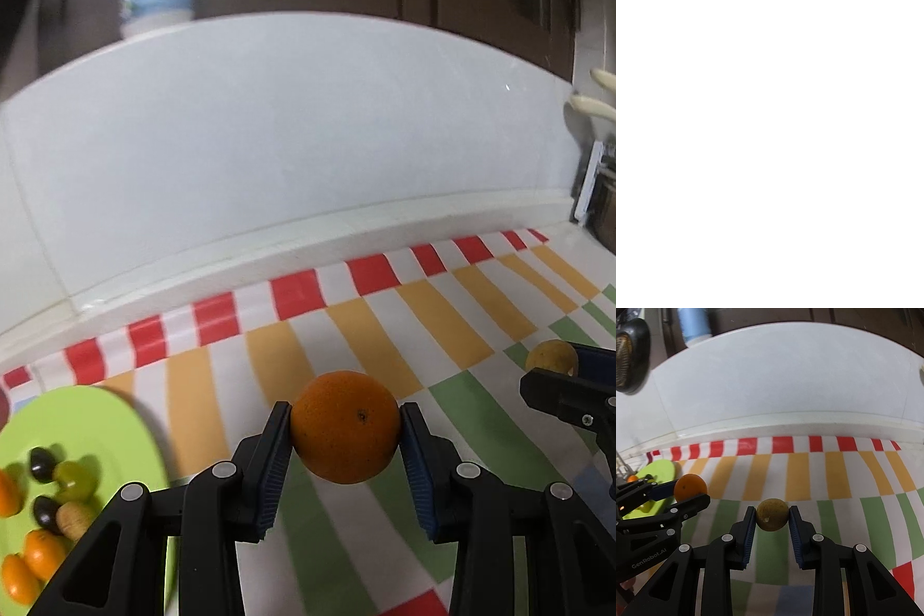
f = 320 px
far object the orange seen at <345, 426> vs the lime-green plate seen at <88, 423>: the lime-green plate
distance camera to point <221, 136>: 21.2 cm
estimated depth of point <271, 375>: 22.7 cm
